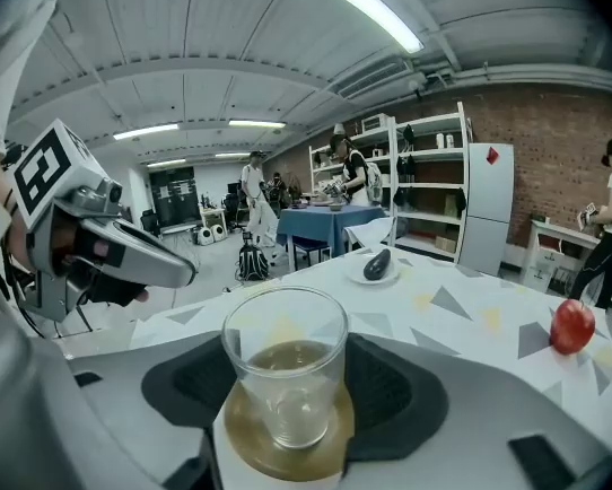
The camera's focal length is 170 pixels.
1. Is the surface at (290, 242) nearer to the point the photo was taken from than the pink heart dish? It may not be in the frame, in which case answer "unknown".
unknown
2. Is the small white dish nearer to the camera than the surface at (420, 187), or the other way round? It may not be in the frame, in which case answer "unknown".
The small white dish, by the look of it.
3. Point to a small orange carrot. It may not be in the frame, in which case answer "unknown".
unknown
